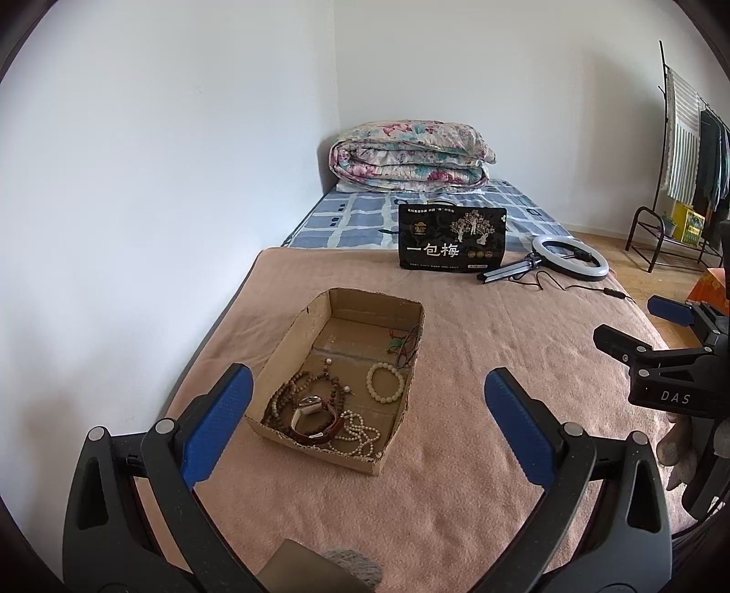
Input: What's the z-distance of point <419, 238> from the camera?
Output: 23.2 inches
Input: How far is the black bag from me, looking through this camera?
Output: 22.7 inches
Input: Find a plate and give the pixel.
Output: No plate in view
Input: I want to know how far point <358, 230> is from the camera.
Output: 33.3 inches
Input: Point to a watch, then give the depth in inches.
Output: <315, 418>, 12.8 inches
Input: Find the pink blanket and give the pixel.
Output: <479, 411>
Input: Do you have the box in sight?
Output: Yep
